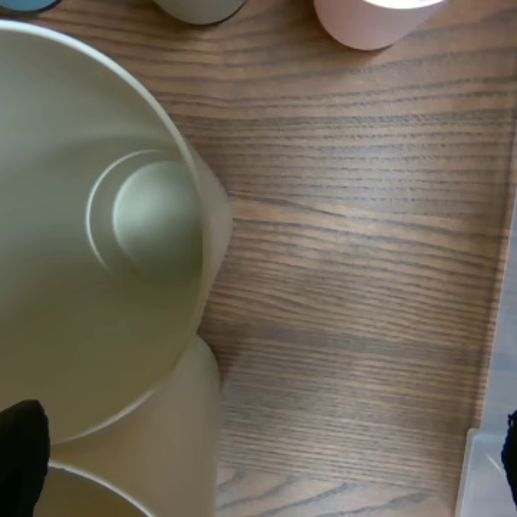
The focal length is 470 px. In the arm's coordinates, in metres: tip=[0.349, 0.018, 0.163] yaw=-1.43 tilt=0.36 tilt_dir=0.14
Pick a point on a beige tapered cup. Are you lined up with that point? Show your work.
Beige tapered cup: at (25, 207)
Spot straight below the gripper: (277, 290)
Error right in the image ≈ -0.100 m
Error up in the image ≈ 0.045 m
Image right, in the arm's axes = (cos(yaw), sin(yaw)) = (cos(-1.43), sin(-1.43)) = (0.140, -0.990)
Image up, in the arm's axes = (-sin(yaw), cos(yaw)) = (0.990, 0.140)
Move = error right · image right + error up · image up = -0.100 · (0.140, -0.990) + 0.045 · (0.990, 0.140) = (0.031, 0.105) m
Goal = tip + move = (0.349, 0.018) + (0.031, 0.105) = (0.380, 0.123) m
Length of the move = √(0.031² + 0.105²) = 0.109 m
Lined up (within 0.02 m)? 0.109 ≥ 0.02, so no
